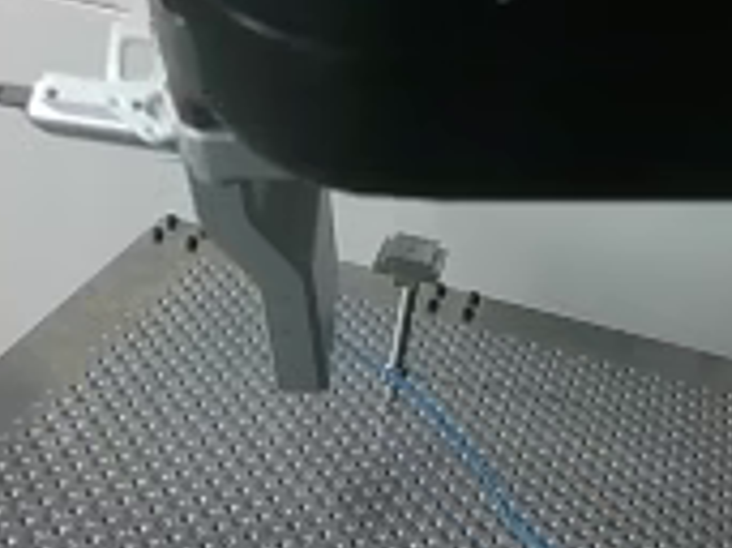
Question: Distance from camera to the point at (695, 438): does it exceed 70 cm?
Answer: yes

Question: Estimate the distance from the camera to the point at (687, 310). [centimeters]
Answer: approx. 147.8 cm

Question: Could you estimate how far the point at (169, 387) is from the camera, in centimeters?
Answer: approx. 90.2 cm

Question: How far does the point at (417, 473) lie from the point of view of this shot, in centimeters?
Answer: approx. 85.0 cm

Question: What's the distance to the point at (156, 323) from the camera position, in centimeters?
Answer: approx. 98.0 cm

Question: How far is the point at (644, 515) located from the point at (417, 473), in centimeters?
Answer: approx. 15.2 cm

